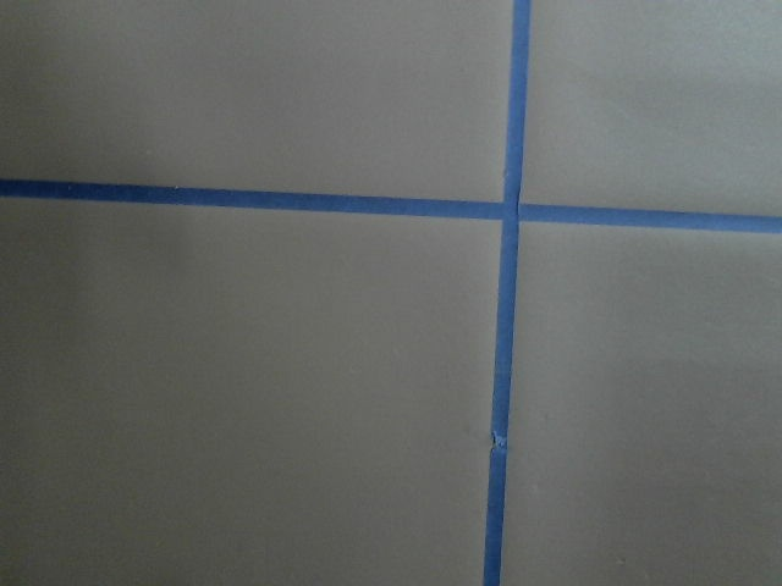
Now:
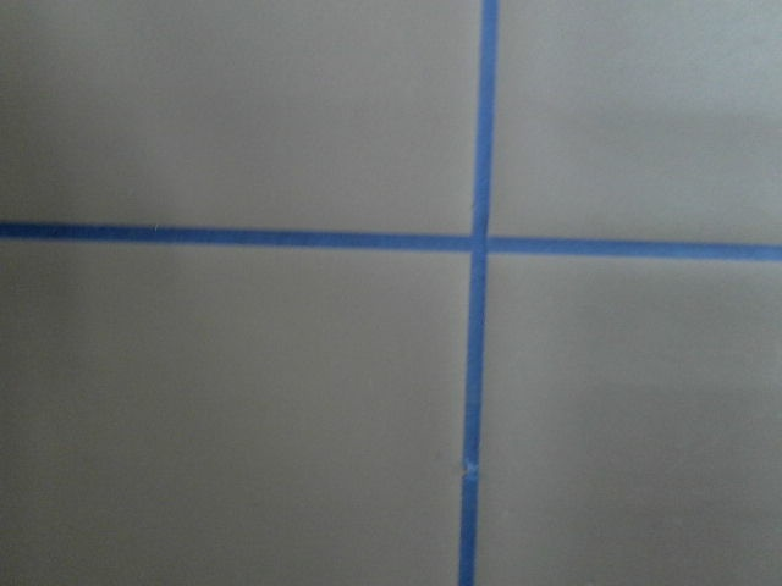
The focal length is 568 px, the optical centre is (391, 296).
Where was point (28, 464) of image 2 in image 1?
[110, 364]
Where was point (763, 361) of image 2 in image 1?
out of view
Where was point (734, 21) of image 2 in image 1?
out of view
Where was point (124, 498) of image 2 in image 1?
[210, 407]
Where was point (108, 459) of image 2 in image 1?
[196, 365]
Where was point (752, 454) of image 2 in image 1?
out of view
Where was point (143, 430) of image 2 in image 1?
[236, 336]
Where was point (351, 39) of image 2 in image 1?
out of view
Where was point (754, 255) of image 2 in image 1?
out of view
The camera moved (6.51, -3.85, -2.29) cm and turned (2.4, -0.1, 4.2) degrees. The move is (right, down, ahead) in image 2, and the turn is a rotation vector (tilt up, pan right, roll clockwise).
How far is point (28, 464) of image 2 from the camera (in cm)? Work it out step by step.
In image 1: (110, 364)
Lens distortion: small
Corrected for the turn = (110, 364) rotated by (-2.4, 0.1, -4.2) degrees = (116, 409)
Parallax in x = 116 - 28 = 88 px
Pixels from centre = 116 - 391 = -275 px
Depth = (focal length * move right - pixels from centre * move ahead) / parallax = (568 * 6.51 - (-275) * (-2.29)) / 88 = (3697.68 - 629.75) / 88 = 3067.93 / 88 = 34.9 cm
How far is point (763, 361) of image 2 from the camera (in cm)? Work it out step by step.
In image 1: out of view, so can't triangulate
Depth ~ 34.9 cm
